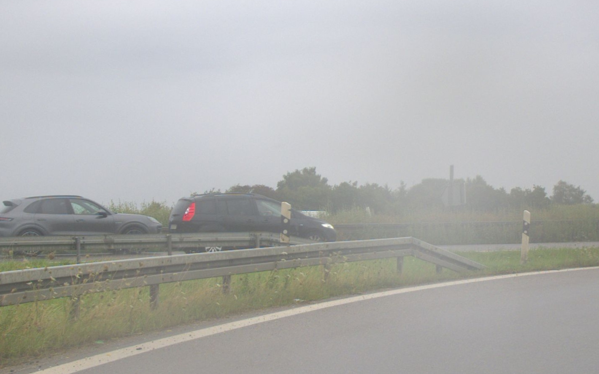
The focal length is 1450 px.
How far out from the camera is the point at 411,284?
22523 millimetres

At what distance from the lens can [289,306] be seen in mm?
18397

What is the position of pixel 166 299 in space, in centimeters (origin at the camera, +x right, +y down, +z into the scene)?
(-152, 129, 1655)

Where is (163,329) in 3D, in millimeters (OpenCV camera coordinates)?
(-1424, 1472, 15024)

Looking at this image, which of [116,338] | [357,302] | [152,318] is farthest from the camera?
[357,302]

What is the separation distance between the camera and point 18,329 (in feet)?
39.8

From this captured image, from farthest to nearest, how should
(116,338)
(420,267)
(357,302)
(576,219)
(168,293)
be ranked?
1. (576,219)
2. (420,267)
3. (357,302)
4. (168,293)
5. (116,338)

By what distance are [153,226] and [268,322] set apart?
1991 cm

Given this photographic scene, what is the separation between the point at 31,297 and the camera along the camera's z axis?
13001 mm

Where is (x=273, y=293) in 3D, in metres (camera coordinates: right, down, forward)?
(-0.34, 1.40, 19.15)

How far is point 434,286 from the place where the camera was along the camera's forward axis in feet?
73.8

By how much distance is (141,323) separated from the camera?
14807 millimetres

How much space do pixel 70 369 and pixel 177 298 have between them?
647cm

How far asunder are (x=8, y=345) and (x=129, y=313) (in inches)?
127

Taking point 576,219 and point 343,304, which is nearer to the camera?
point 343,304

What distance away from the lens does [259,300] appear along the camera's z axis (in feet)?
60.1

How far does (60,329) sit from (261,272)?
5.83 meters

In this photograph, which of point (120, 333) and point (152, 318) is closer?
point (120, 333)

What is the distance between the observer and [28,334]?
12.1 meters

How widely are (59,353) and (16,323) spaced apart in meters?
0.55

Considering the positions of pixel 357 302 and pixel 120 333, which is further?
pixel 357 302

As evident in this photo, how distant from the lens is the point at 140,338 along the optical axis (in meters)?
14.2

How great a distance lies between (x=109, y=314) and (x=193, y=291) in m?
3.93
